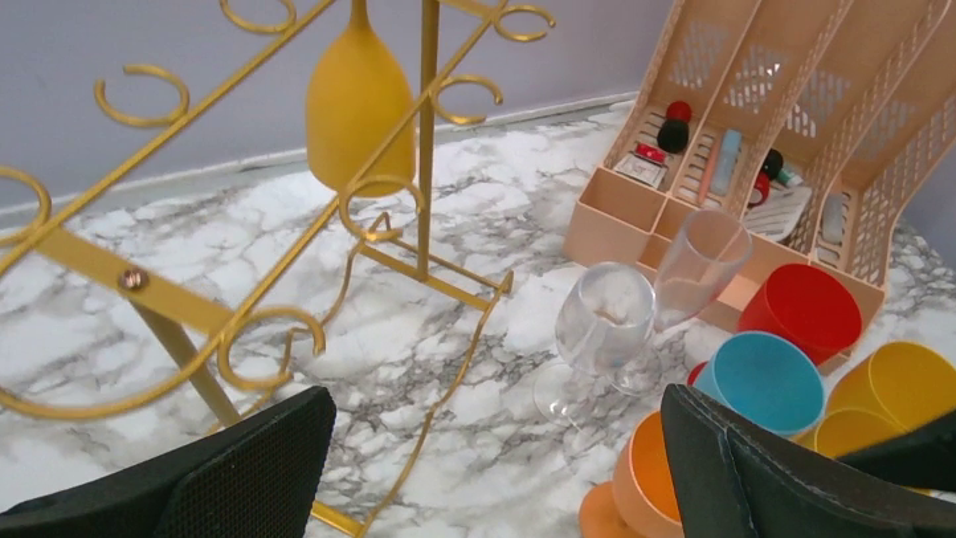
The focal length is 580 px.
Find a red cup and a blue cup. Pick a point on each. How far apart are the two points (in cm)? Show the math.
Red cup: pixel (801, 308), depth ≈ 47.4 cm
Blue cup: pixel (759, 376), depth ≈ 46.1 cm
Offset in the image plane ≈ 6.9 cm
Depth offset = 47.4 − 46.1 = 1.3 cm
Distance = √(offset in the image plane² + depth offset²) = √(6.9² + 1.3²) = 7.0 cm
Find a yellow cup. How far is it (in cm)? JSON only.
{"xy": [903, 384], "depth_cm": 45.6}
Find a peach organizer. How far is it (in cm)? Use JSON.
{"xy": [848, 82], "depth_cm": 68.0}
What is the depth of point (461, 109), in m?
0.751
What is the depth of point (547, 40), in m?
0.715
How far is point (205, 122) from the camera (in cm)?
62.1
